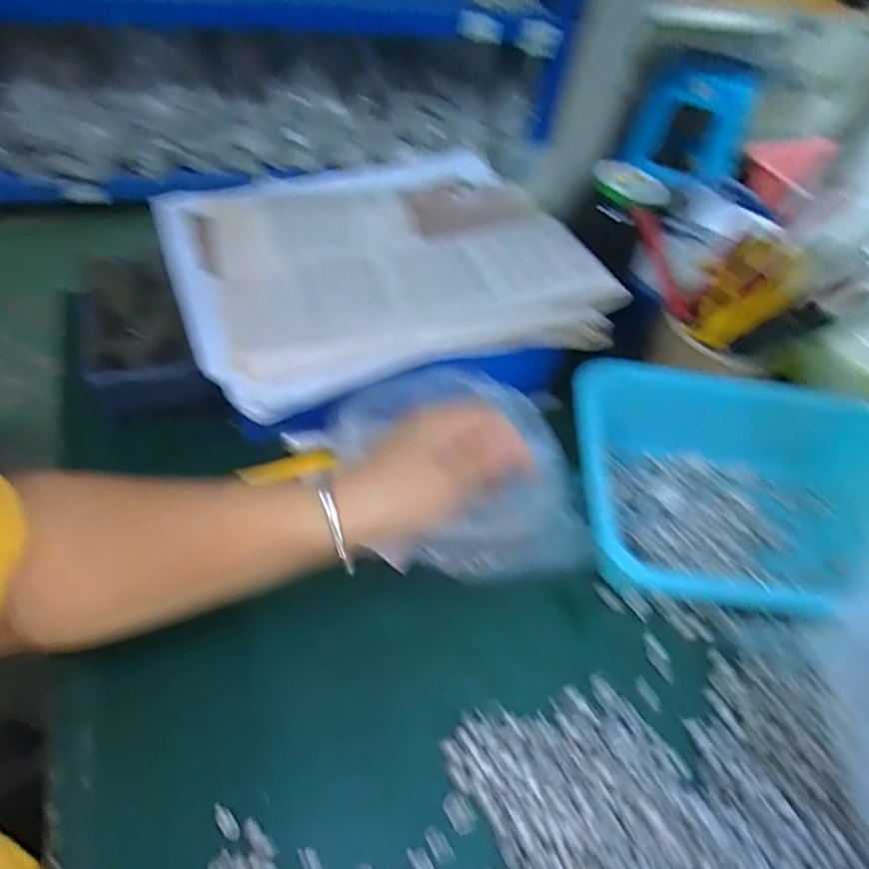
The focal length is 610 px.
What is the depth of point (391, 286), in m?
0.464
